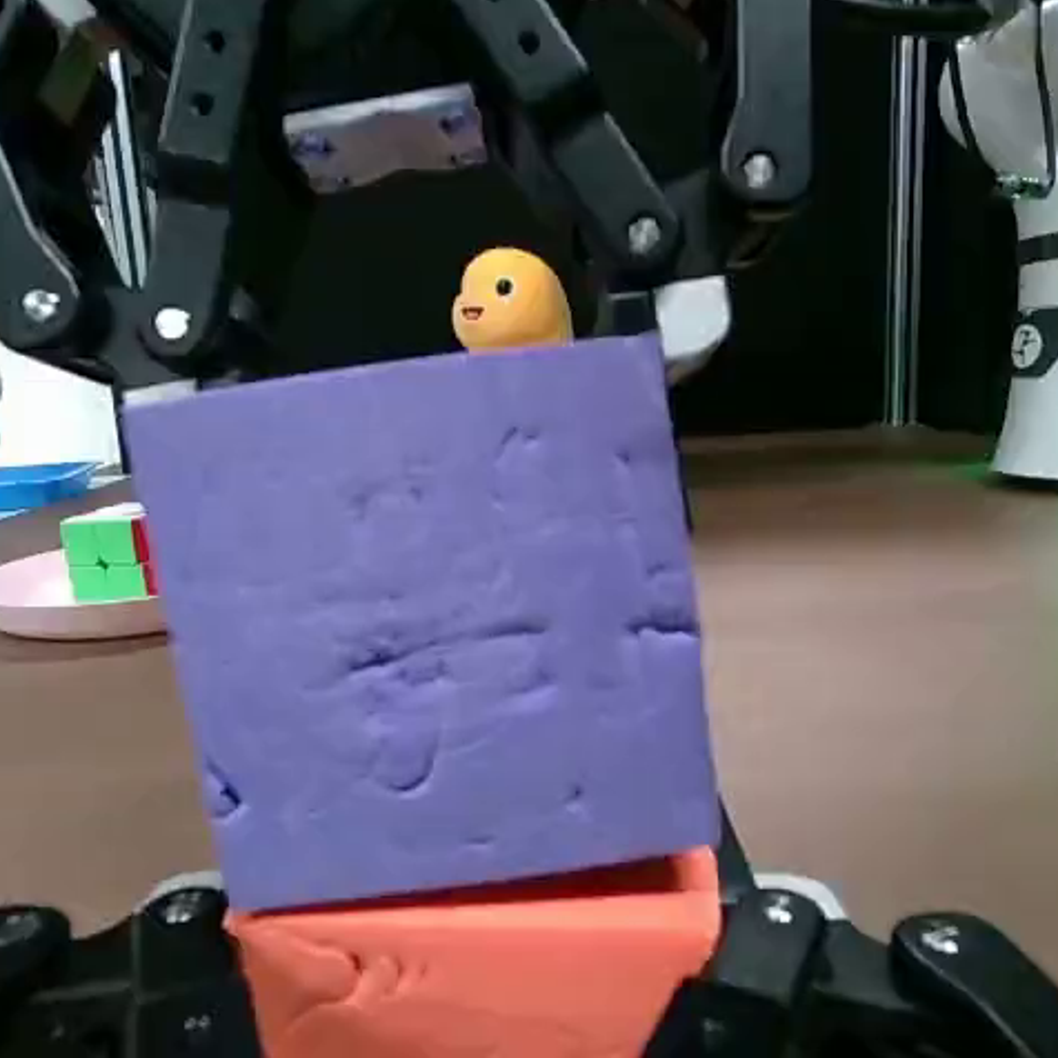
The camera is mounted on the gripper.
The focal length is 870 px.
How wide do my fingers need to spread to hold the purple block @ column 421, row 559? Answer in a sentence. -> Side to side, the width of the purple block @ column 421, row 559 is about 57 mm.
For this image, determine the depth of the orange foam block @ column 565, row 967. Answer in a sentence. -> Looking through the camera, the orange foam block @ column 565, row 967 is about 96 mm away.
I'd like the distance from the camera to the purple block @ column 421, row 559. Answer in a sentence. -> The picture puts the purple block @ column 421, row 559 at a depth of 91 mm.
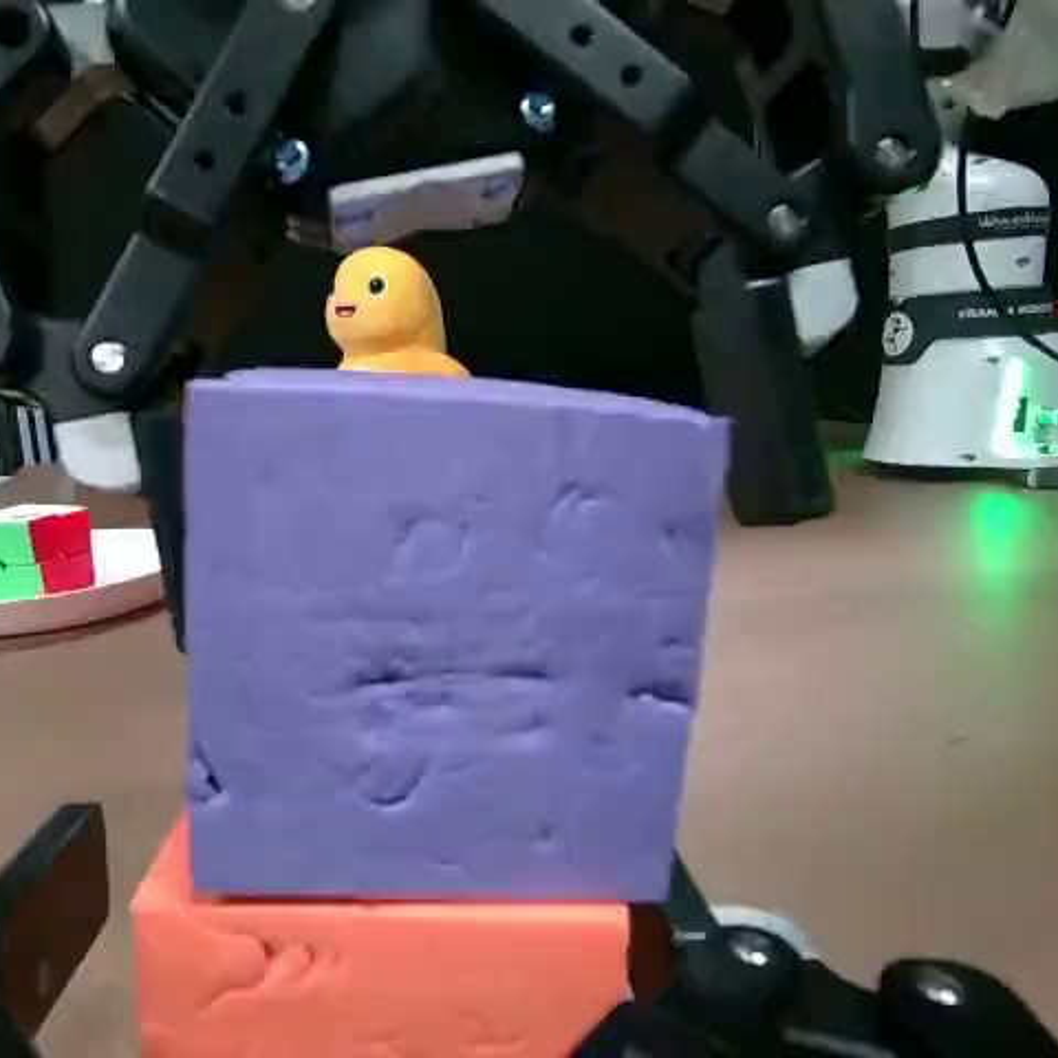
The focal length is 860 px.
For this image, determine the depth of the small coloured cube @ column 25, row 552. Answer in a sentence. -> Looking through the camera, the small coloured cube @ column 25, row 552 is about 462 mm away.
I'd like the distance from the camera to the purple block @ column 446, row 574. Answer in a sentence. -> The picture puts the purple block @ column 446, row 574 at a depth of 95 mm.
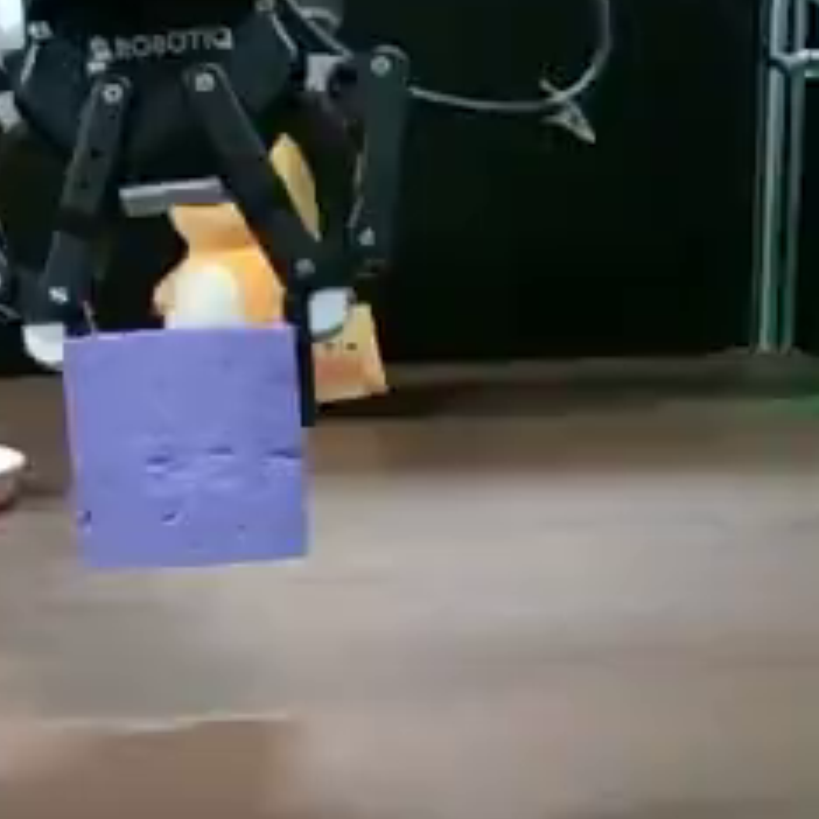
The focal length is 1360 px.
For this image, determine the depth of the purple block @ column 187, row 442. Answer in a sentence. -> Looking through the camera, the purple block @ column 187, row 442 is about 318 mm away.
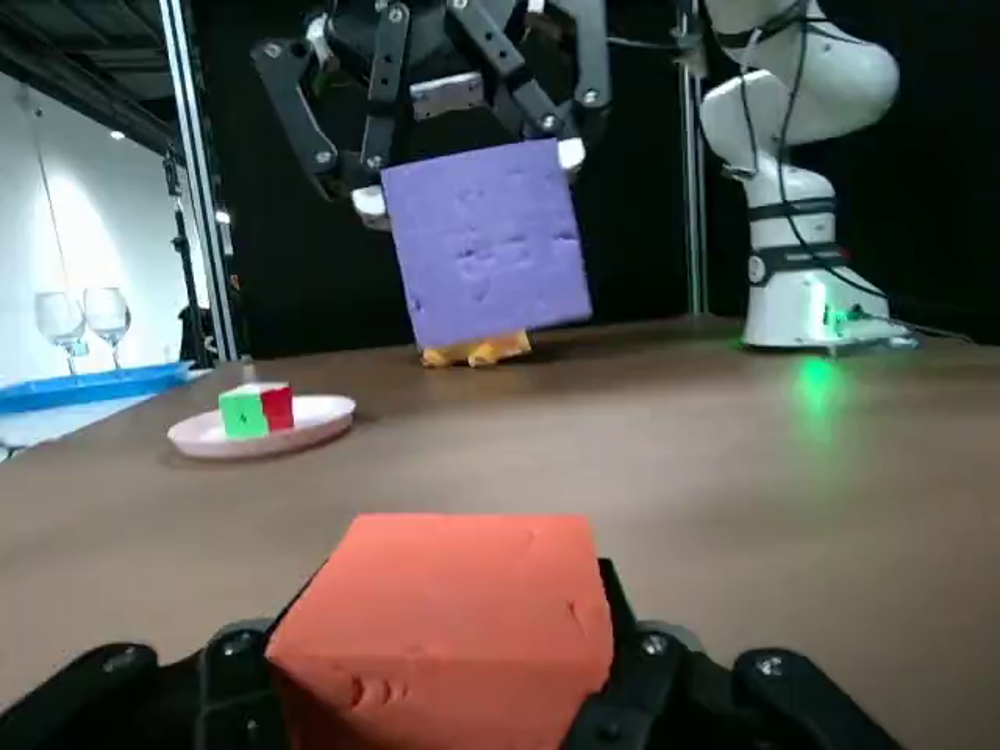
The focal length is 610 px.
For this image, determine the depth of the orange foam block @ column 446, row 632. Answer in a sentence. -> Looking through the camera, the orange foam block @ column 446, row 632 is about 107 mm away.
